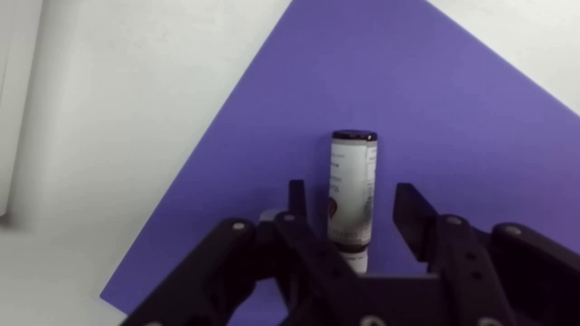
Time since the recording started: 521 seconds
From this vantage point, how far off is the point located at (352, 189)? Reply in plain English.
From the lens, the point located at (352, 189) is about 7.0 in away.

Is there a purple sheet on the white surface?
Yes, there is.

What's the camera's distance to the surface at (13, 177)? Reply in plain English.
The surface at (13, 177) has a depth from the camera of 8.2 in.

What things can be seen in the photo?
A small cylinder with a white label and a dark end, a purple sheet, a white surface, part of a pale object at the left edge, and black gripper fingers.

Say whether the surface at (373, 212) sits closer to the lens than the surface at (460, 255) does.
No.

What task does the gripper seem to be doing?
It seems to be lining up its fingers around a small labelled cylinder to pick it up.

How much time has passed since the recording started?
521 seconds have passed since the recording started.

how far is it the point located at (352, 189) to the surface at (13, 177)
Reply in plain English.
The point located at (352, 189) and the surface at (13, 177) sit about 8.2 in from each other.

